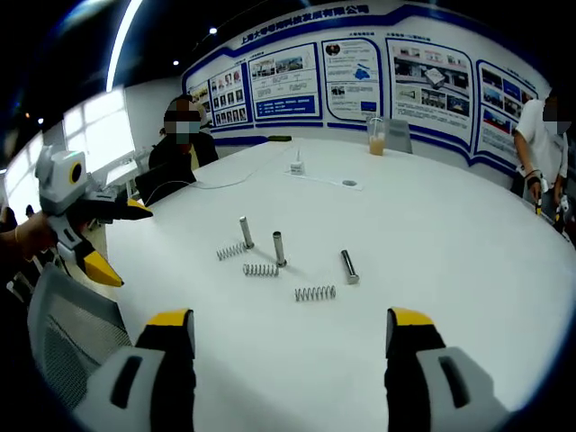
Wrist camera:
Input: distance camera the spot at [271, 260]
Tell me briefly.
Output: The spot at [271, 260] sits 29.2cm from the camera.
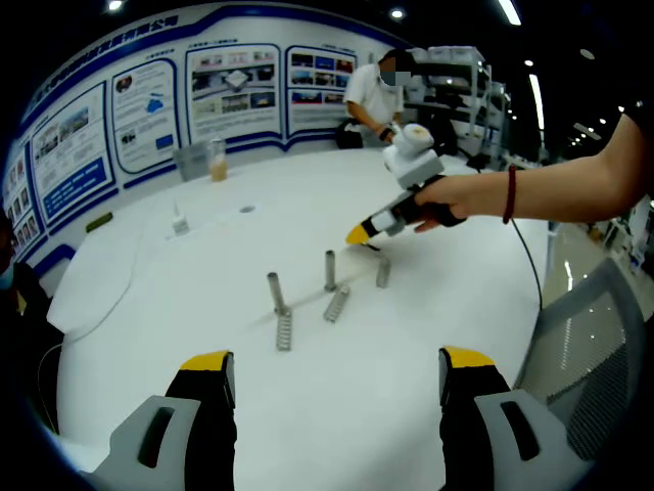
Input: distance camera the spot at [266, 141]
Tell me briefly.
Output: The spot at [266, 141] sits 200.9cm from the camera.
